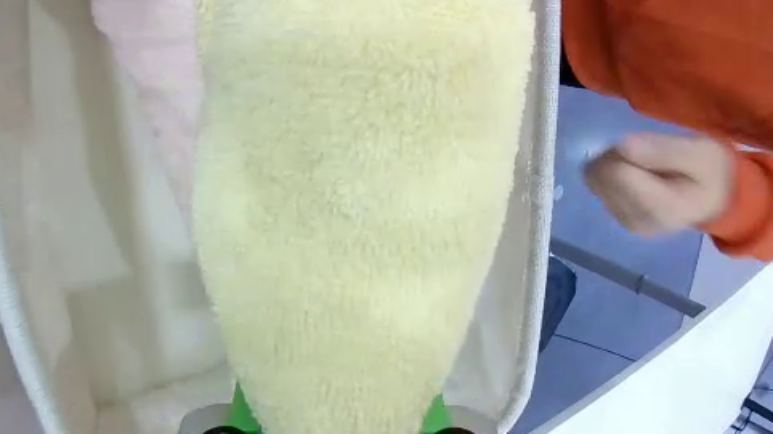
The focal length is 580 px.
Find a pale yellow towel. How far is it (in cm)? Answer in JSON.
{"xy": [363, 189], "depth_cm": 10.5}
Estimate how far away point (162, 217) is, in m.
0.286
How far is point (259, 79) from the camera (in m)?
0.103
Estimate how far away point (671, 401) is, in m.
0.876
